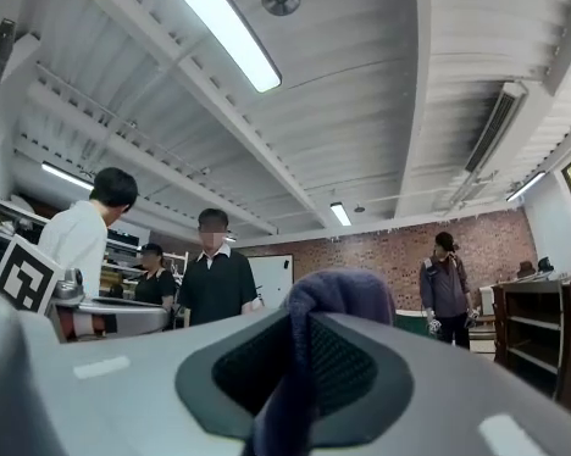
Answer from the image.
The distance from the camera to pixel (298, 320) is 100 millimetres.
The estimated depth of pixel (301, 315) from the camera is 101 millimetres.
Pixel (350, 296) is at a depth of 104 millimetres.
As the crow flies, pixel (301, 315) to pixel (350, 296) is 31 millimetres.
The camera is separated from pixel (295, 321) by 100 millimetres.
